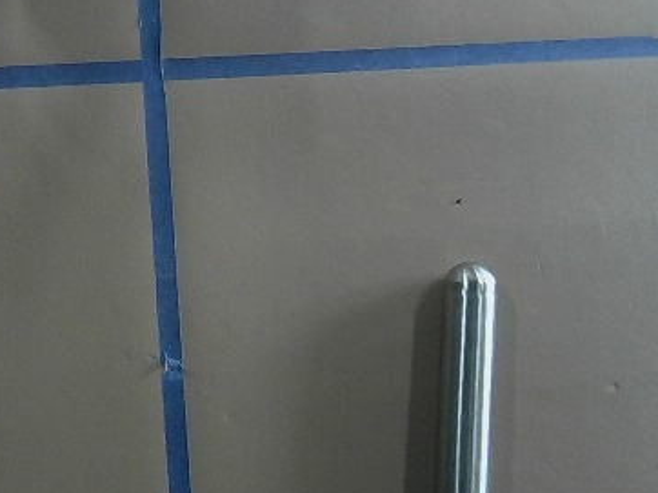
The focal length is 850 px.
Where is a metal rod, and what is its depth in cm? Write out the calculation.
Pixel: (469, 284)
Opposite edges: (436, 460), (490, 463)
Size in pixels = √((490 - 436)² + (463 - 460)²) = 54 px
Actual size ≈ 2.5 cm
Depth = focal length × actual size / size in pixels = 850 × 2.5 / 54 = 39.4 cm
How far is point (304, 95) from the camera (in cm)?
38.3
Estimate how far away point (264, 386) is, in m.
0.383
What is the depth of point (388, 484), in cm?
38.8
